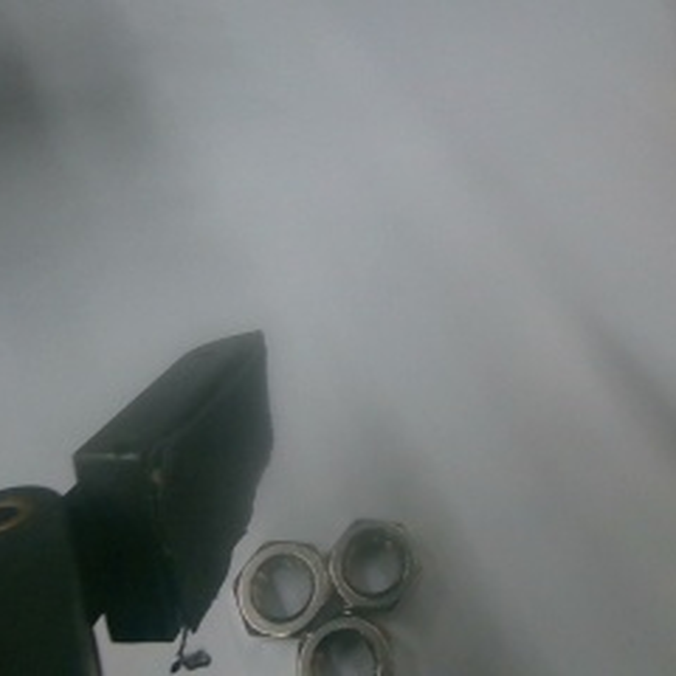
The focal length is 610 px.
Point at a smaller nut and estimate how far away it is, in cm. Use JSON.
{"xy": [373, 545], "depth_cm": 15.5}
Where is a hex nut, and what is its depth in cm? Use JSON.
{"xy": [347, 623], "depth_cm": 14.0}
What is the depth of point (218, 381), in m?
0.080
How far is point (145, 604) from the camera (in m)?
0.068
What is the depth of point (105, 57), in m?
0.253
